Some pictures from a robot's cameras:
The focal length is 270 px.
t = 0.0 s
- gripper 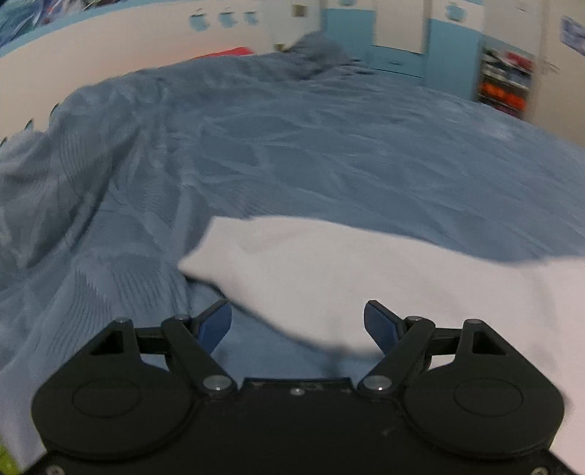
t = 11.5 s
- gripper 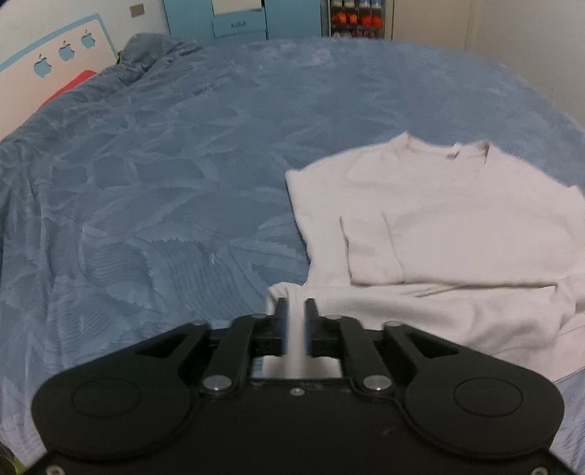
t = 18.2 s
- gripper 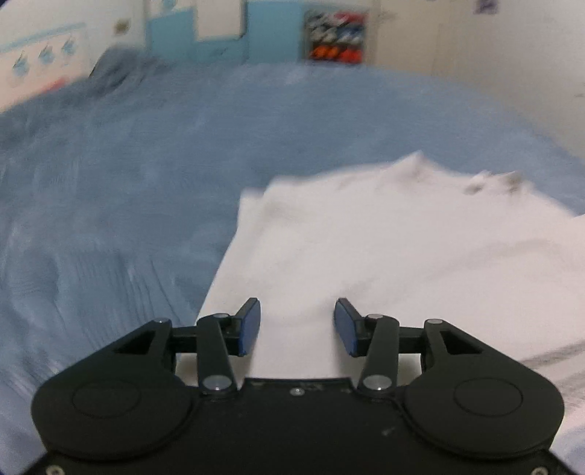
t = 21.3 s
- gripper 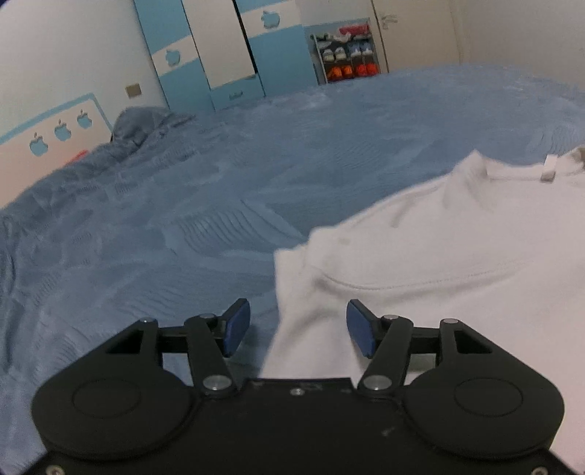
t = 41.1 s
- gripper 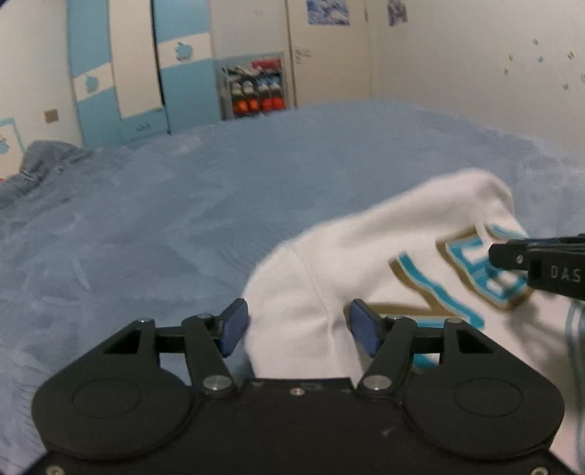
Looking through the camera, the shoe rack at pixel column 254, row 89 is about 2050mm away.
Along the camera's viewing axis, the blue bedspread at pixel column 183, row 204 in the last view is 373mm out.
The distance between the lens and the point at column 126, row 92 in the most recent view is 1454mm.
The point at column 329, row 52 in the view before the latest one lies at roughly 1778mm from the camera.
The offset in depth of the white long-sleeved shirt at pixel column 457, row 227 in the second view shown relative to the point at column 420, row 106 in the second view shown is -211mm.
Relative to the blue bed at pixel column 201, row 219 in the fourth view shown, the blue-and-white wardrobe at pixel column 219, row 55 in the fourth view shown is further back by 1169mm.
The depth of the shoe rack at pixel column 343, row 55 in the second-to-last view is 1794mm.
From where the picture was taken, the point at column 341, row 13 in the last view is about 1899mm away.
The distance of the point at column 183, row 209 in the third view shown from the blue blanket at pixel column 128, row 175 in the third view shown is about 131mm.
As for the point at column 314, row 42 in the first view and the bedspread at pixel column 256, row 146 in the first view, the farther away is the point at column 314, row 42 in the first view.
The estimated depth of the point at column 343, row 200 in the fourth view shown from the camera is 260mm.
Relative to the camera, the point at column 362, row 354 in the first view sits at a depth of 177mm.
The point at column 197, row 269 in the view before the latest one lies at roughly 228mm from the camera.
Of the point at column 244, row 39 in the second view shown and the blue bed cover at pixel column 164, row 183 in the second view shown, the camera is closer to the blue bed cover at pixel column 164, row 183 in the second view shown.
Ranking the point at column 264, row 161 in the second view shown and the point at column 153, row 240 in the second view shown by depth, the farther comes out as the point at column 264, row 161 in the second view shown.
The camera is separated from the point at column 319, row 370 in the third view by 135mm.
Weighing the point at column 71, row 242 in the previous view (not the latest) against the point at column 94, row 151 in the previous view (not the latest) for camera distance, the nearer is the point at column 71, row 242 in the previous view (not the latest).
